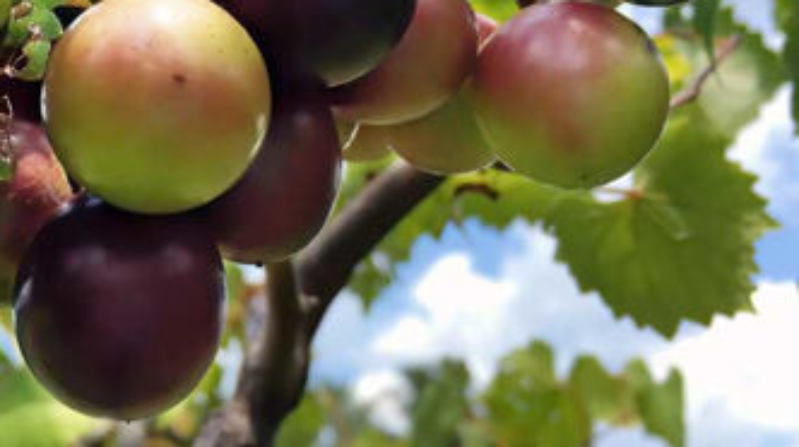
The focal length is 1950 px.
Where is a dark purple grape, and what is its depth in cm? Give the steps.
Location: (119, 308)
Edge pixels: (90, 412), (148, 217)
Size in the image = √((148 - 90)² + (412 - 217)²) = 203 px
Real size ≈ 2.1 cm
Depth = focal length · real size / size in the image = 1950 · 2.1 / 203 = 20.2 cm
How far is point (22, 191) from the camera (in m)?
0.217
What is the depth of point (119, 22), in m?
0.202
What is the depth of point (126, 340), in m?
0.203
